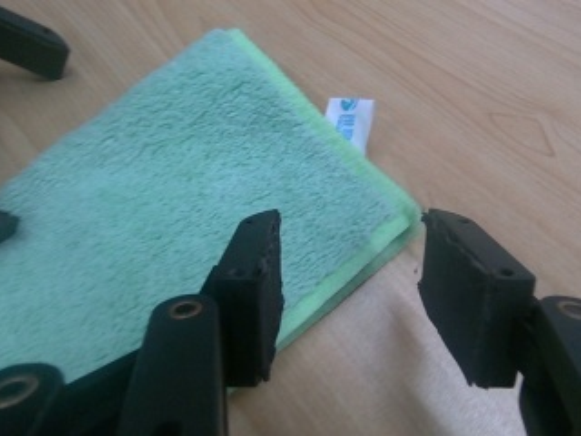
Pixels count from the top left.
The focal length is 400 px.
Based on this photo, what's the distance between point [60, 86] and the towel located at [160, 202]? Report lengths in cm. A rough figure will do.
10cm

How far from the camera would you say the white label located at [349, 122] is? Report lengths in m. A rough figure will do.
0.16m

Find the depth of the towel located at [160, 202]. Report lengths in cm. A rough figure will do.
16cm

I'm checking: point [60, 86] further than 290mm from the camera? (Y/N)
N

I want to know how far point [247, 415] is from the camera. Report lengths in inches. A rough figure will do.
5in

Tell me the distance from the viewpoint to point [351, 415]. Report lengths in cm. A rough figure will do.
12cm

